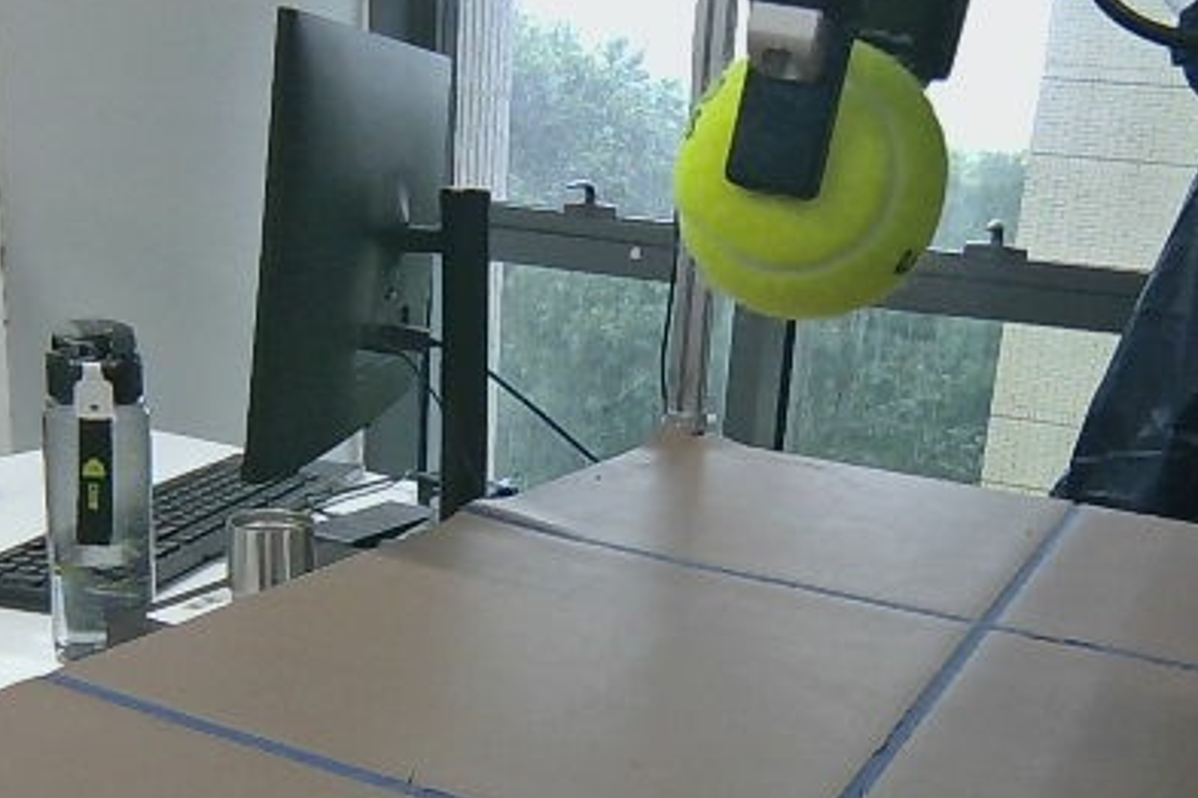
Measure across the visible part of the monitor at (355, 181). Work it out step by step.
Physical span: about 31.5 cm
Opposite edges: (336, 446), (366, 33)
Span in the image = sqrt((366 - 336)^2 + (446 - 33)^2) = 414 px
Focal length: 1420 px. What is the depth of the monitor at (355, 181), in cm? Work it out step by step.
Distance = focal length * physical span / span in the image = 1420 * 31.5 / 414 = 108.0 cm
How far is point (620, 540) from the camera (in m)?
1.048
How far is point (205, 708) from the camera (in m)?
0.699
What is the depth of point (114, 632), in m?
0.995
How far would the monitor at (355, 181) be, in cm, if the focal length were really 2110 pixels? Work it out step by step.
Distance = focal length * physical span / span in the image = 2110 * 31.5 / 414 = 160.5 cm
